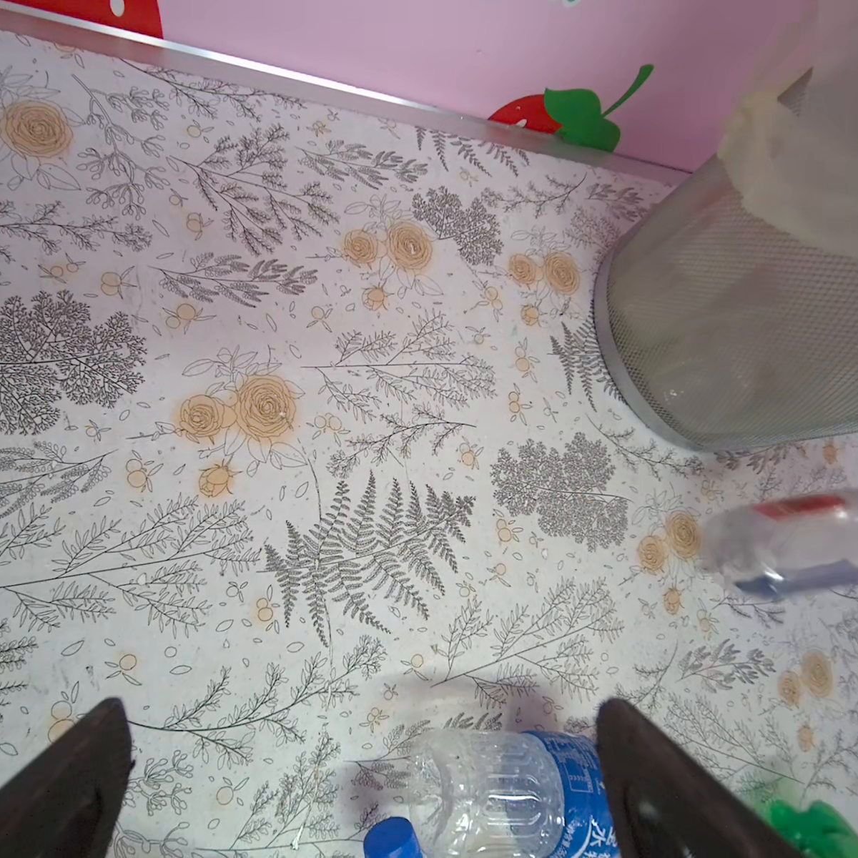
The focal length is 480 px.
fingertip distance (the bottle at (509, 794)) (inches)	9
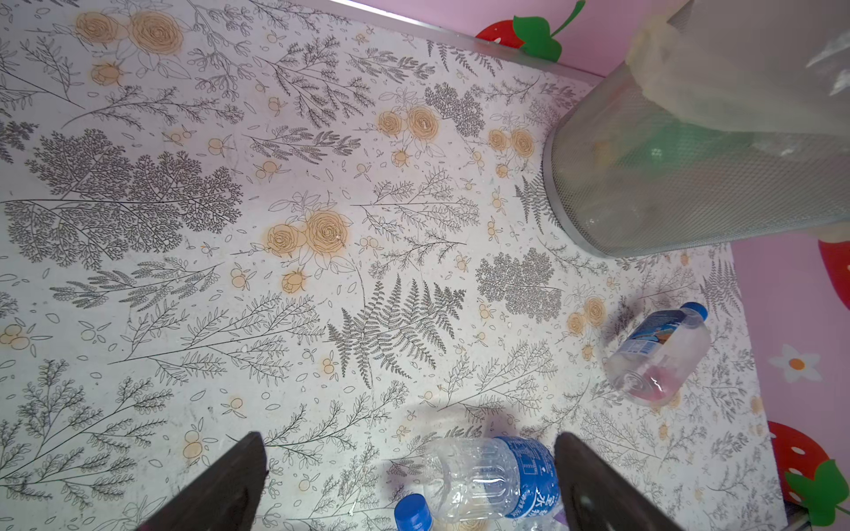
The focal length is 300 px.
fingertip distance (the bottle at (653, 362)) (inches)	15
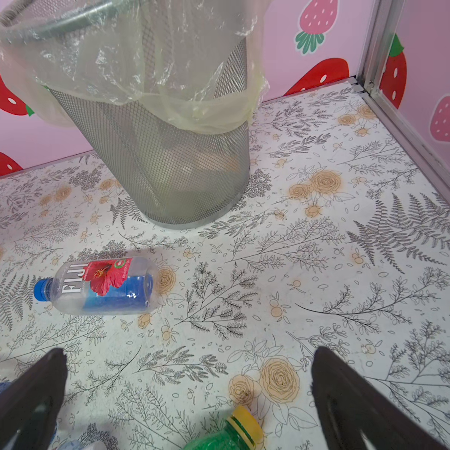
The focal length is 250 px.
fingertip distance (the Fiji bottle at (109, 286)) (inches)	9
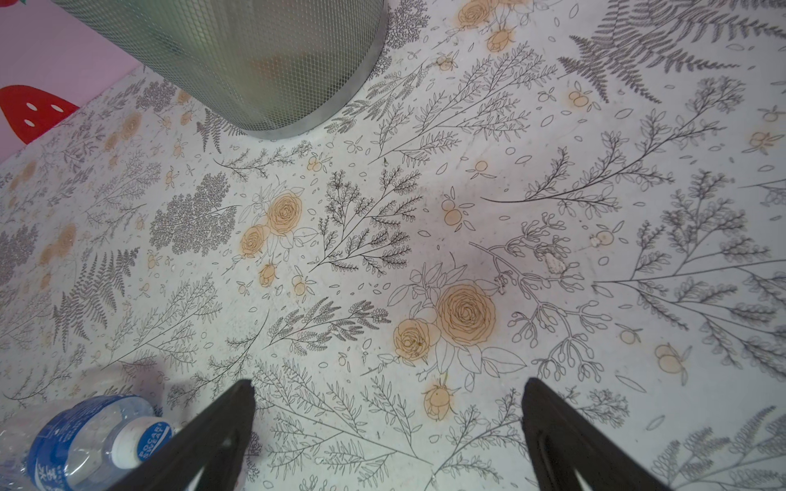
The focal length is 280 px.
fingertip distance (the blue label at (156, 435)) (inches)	9
